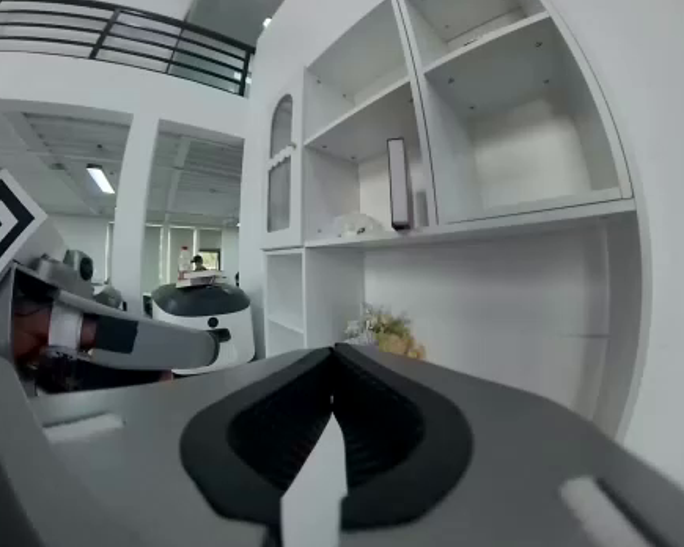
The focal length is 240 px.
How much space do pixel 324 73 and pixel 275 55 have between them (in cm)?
131.3

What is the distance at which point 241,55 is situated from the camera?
173.6 centimetres

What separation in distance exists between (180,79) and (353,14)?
5.023ft

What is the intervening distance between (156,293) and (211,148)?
162.0cm

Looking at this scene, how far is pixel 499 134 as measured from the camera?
0.454 metres

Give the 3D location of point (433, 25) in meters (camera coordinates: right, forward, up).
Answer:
(0.263, 0.421, 0.676)

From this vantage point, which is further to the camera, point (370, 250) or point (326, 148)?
point (370, 250)

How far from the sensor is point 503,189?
0.473 meters

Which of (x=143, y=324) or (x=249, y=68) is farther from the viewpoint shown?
(x=249, y=68)

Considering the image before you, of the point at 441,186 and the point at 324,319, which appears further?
the point at 324,319

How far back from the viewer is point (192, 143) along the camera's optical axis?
1.832m

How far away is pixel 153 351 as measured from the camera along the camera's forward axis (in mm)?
117

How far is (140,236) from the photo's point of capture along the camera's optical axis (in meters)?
1.375

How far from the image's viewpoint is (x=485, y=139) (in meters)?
0.482

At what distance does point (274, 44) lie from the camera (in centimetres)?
139.1

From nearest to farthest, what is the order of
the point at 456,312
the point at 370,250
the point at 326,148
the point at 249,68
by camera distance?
the point at 456,312 < the point at 326,148 < the point at 370,250 < the point at 249,68

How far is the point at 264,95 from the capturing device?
1.476 metres

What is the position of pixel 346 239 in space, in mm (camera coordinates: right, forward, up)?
(11, 543, 78)

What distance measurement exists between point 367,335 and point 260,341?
44.64 inches

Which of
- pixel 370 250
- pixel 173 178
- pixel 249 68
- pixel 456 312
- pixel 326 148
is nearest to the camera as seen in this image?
pixel 456 312

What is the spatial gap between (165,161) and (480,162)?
2.965 m

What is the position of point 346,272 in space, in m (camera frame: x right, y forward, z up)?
(0.015, 0.782, 0.002)

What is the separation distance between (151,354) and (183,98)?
221.9 cm
